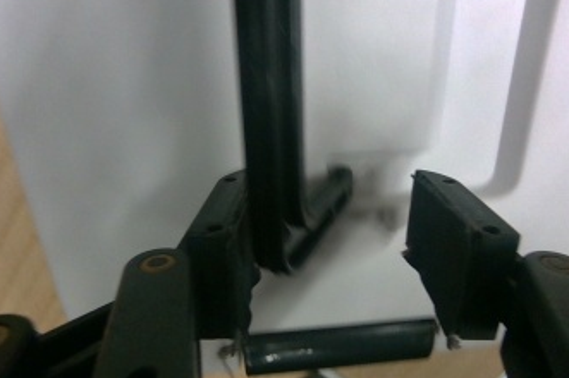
In the real world, how wide is the dark bar seen at 396,341? [mm] Reply in plain English.
A grasp on the dark bar seen at 396,341 requires a jaw opening of about 14 mm.
Measure longest side of the dark bar seen at 396,341. [mm] Reply in plain English.
Lengthwise, the dark bar seen at 396,341 comes in at around 68 mm.
